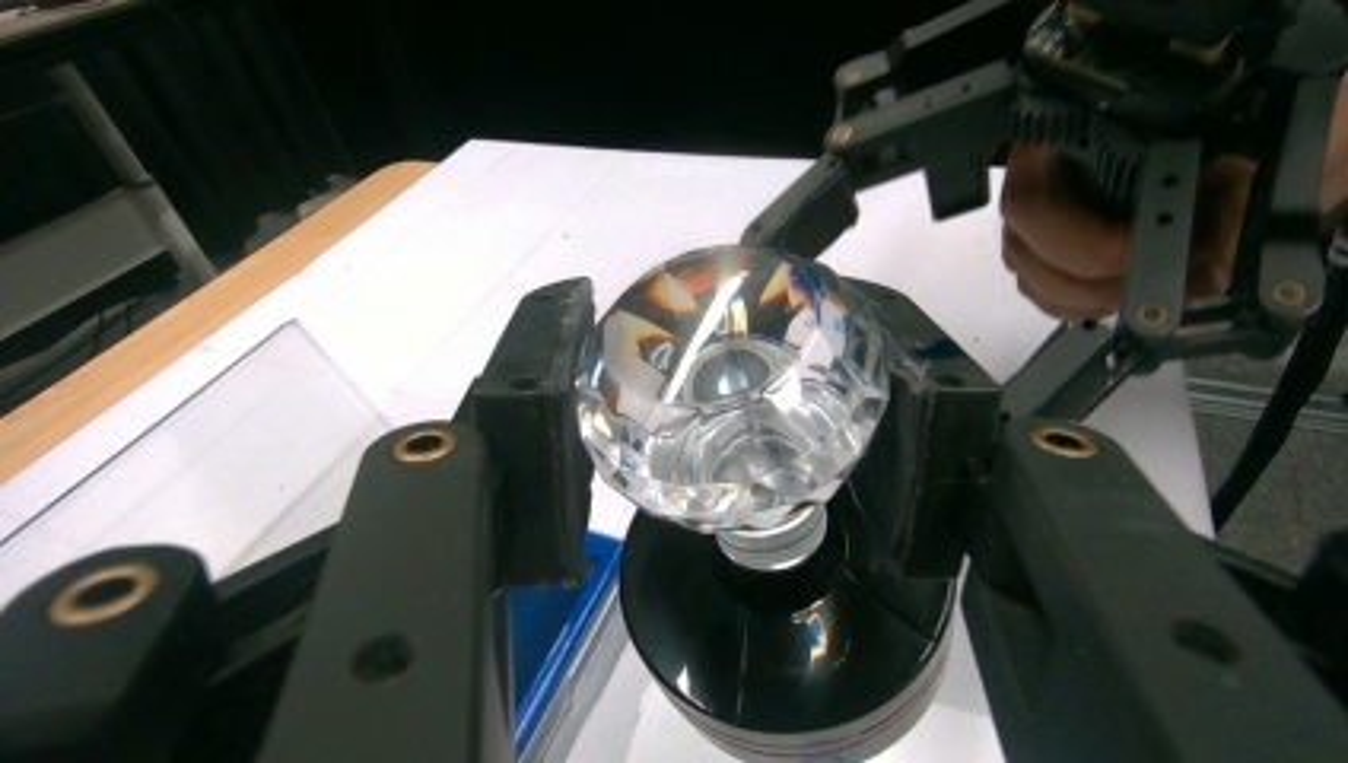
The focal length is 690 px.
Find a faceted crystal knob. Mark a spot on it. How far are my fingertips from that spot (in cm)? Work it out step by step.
Where the fingertips would meet: pixel (705, 352), depth ≈ 10.8 cm
Faceted crystal knob: pixel (732, 386), depth ≈ 8.9 cm
Ahead = object depth − fingertip depth = 8.9 − 10.8 = -1.9 cm
Right of the fingertips ≈ 0.3 cm
Down from the fingertips ≈ 0.5 cm
Distance = √(ahead² + right² + down²) = √((-1.9)² + 0.3² + 0.5²) = 2.0 cm
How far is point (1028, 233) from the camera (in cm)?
19.9
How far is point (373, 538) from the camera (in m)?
0.064
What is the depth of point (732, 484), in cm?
8.7
